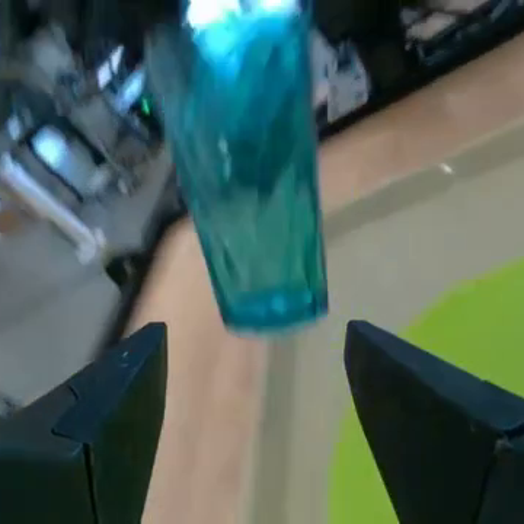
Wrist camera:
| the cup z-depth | 22.6 cm. |
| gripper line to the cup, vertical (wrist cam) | Up 1.9 cm. |
